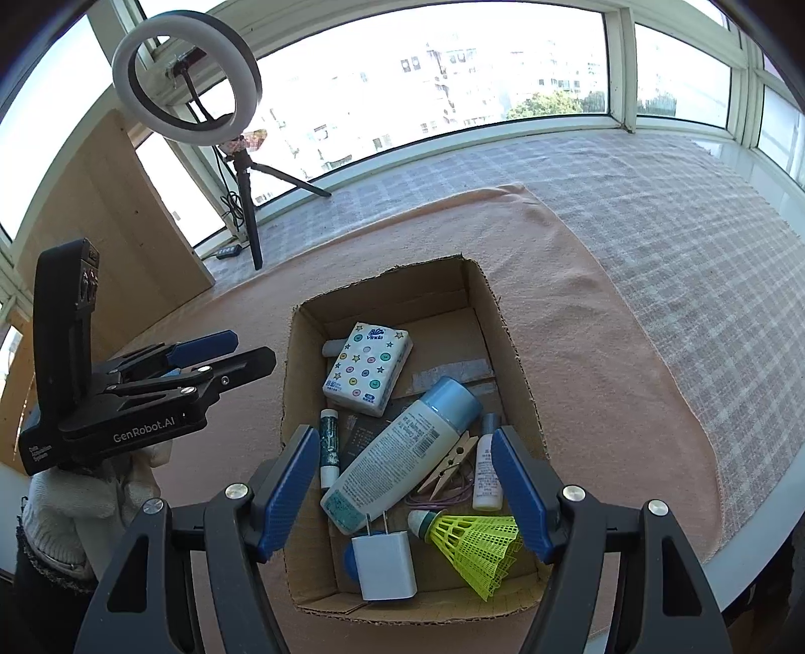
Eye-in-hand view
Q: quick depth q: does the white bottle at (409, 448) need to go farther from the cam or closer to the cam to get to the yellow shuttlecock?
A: closer
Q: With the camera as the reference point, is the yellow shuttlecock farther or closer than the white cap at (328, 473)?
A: closer
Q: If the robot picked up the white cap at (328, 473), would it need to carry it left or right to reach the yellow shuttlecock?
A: right
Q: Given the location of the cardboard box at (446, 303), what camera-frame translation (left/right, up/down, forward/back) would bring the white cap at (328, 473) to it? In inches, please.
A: right: 4.0 inches, then up: 5.6 inches, then forward: 2.4 inches
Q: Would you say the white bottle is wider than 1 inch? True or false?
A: true
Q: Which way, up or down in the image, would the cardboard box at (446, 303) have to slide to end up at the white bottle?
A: down
